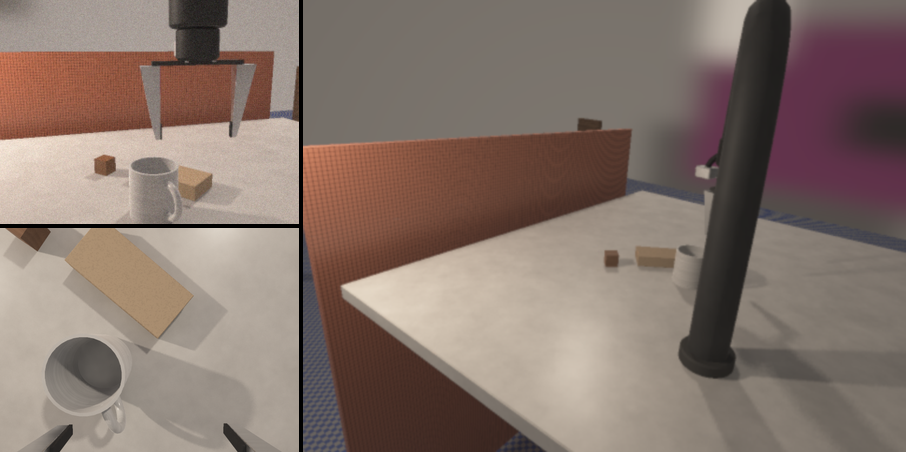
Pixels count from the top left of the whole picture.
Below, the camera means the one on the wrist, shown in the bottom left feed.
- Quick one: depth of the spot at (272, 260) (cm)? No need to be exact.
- 23 cm
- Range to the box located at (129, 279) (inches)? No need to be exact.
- 8 in
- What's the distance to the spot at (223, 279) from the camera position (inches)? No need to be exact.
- 9 in
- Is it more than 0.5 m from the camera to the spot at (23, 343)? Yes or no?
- No
